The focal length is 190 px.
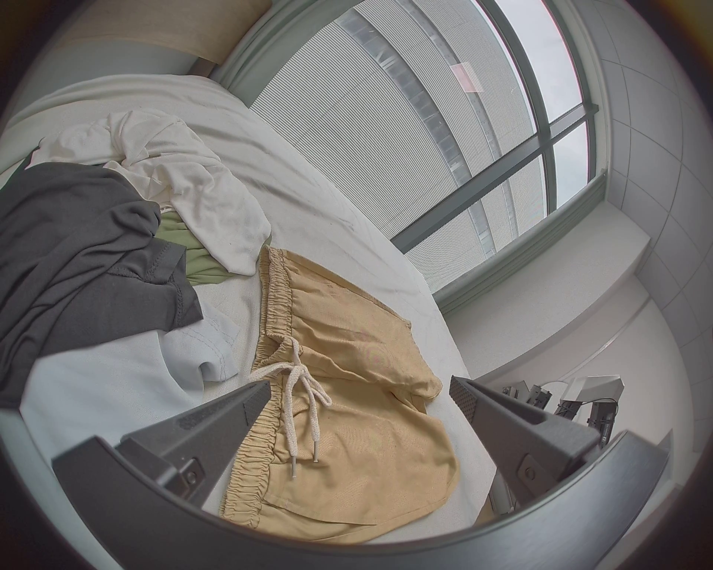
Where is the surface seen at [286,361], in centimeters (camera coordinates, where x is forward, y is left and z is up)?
(17.8, 7.0, -7.6)

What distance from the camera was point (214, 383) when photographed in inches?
5.30

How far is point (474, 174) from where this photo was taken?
1.195 meters

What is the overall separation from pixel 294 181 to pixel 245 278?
1.393 feet

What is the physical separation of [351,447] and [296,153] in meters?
0.988

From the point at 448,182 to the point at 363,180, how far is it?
644 mm

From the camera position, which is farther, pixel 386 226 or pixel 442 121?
pixel 386 226

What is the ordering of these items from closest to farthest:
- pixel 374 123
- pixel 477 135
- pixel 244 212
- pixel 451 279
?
pixel 244 212 → pixel 374 123 → pixel 477 135 → pixel 451 279

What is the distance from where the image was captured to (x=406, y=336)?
517 millimetres

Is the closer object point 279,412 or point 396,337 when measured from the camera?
point 279,412

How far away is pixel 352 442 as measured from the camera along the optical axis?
20.0 centimetres

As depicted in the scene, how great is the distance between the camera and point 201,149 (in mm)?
185

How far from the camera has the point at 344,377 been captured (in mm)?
228

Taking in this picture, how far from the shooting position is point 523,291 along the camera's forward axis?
5.226ft

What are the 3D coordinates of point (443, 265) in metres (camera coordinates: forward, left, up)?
(1.653, -0.796, 0.183)

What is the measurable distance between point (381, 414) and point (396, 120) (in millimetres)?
1332

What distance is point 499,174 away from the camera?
3.551 feet

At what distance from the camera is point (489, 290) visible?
1820mm

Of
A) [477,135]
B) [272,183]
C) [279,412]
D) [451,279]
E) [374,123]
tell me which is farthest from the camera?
[451,279]

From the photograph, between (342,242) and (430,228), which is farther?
(430,228)

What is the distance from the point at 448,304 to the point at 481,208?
0.988m

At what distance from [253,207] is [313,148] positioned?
0.935m

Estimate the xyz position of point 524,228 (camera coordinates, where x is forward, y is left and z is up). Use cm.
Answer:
(149.4, -167.7, 56.4)
